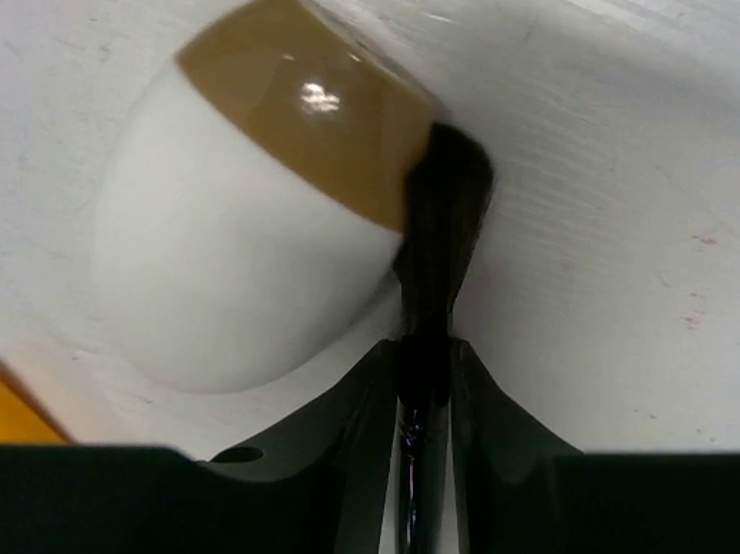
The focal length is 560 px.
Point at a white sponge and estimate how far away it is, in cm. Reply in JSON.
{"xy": [233, 272], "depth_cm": 11.7}
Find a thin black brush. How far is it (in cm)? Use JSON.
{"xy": [426, 250], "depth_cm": 12.4}
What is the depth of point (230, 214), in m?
0.110
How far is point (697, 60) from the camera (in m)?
0.113
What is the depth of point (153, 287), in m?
0.124
